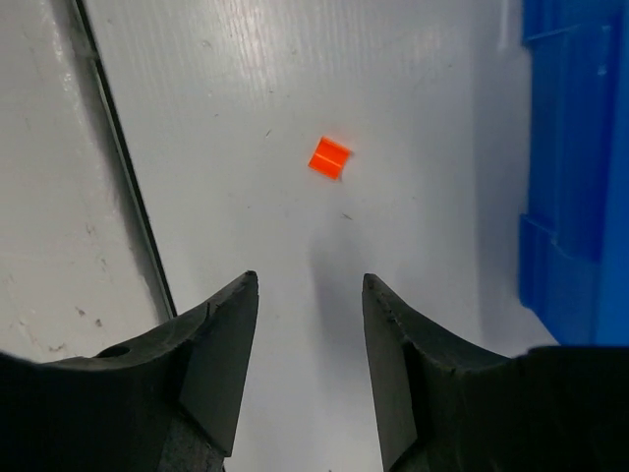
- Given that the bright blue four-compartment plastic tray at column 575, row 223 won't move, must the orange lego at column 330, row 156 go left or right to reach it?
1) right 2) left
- 1
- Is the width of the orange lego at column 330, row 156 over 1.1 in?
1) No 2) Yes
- 1
